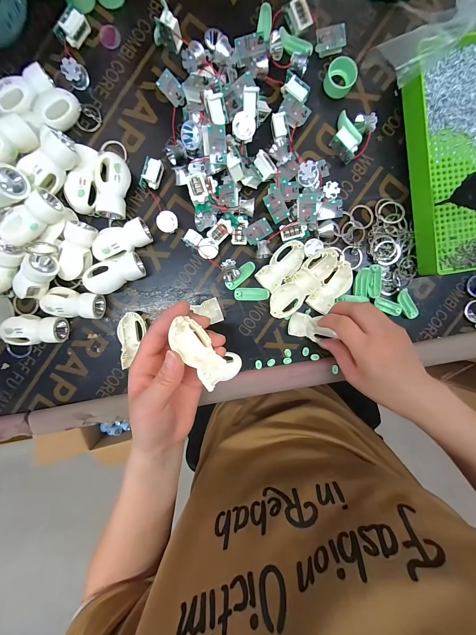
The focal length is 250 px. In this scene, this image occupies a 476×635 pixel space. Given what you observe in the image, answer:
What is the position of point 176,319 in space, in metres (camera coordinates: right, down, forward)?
(-0.053, 0.002, 0.217)

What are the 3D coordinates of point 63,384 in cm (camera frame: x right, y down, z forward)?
(-21.7, 8.3, 31.3)

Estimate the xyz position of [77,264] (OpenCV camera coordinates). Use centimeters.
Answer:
(-17.8, -5.8, 27.9)

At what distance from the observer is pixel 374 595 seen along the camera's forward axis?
153 mm

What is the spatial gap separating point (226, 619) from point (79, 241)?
342 mm

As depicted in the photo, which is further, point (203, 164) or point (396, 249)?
point (396, 249)

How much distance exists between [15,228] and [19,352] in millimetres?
151

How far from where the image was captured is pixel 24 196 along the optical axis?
0.792 feet

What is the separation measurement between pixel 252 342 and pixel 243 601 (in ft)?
0.725

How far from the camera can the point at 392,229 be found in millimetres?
309

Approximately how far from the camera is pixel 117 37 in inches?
11.22

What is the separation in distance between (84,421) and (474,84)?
0.595 meters

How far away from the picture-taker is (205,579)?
7.59 inches

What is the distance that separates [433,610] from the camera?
0.473 feet

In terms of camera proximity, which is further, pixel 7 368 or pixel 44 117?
pixel 7 368

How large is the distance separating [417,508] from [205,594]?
0.583 feet

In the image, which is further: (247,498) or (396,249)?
(396,249)

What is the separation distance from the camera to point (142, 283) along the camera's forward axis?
30.9cm

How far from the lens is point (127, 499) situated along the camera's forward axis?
0.252 meters

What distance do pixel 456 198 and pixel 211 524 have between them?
399mm

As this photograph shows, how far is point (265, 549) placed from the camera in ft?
0.657
